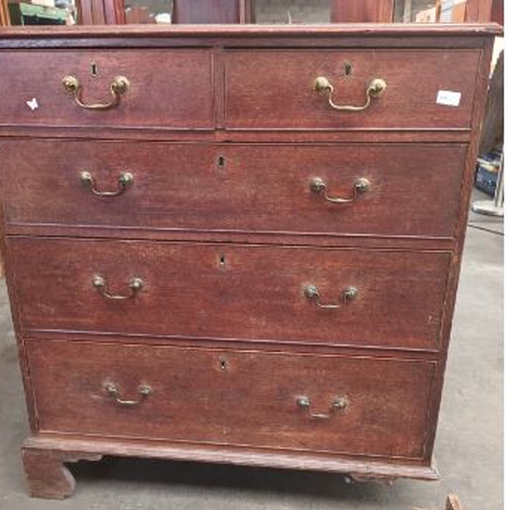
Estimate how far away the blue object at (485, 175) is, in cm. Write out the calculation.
Opposite edges: (493, 153), (487, 196)
Actual size ≈ 35.6 cm
Apparent size = √((493 - 487)² + (196 - 153)²) = 43 px
Focal length ≈ 530 px
Depth = focal length · actual size / apparent size = 530 · 35.6 / 43 = 438.8 cm
